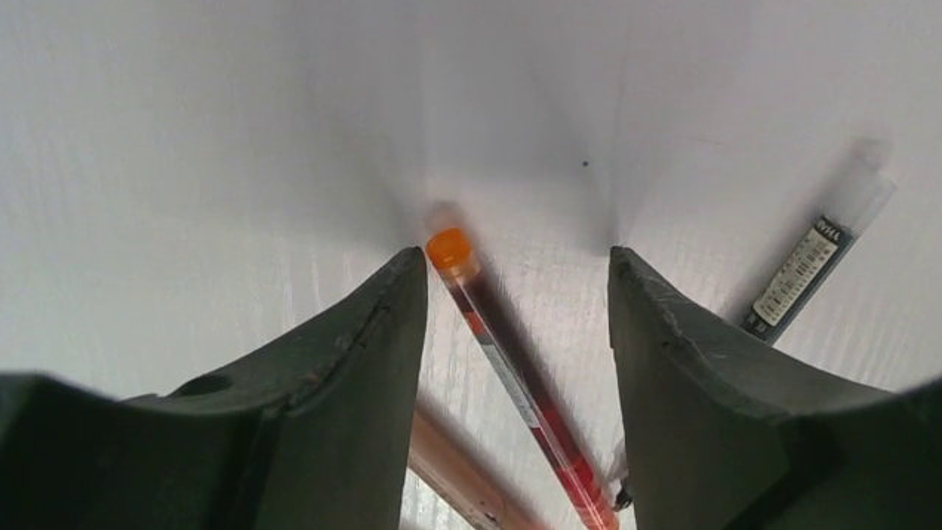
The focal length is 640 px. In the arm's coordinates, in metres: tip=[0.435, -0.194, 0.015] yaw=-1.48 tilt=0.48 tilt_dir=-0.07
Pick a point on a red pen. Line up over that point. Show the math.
Red pen: pixel (452, 255)
Where the gripper would land: (516, 256)
Gap right in the image ≈ -0.015 m
Gap up in the image ≈ 0.001 m
Image right, in the arm's axes = (cos(yaw), sin(yaw)) = (cos(-1.48), sin(-1.48)) = (0.091, -0.996)
Image up, in the arm's axes = (-sin(yaw), cos(yaw)) = (0.996, 0.091)
Move = gap right × image right + gap up × image up = -0.015 × (0.091, -0.996) + 0.001 × (0.996, 0.091) = (0.000, 0.015) m
Target = tip + move = (0.435, -0.194) + (0.000, 0.015) = (0.435, -0.179) m
Distance to move = √(0.000² + 0.015²) = 0.015 m
Already lined up (within 0.02 m)? 0.015 < 0.02, so yes
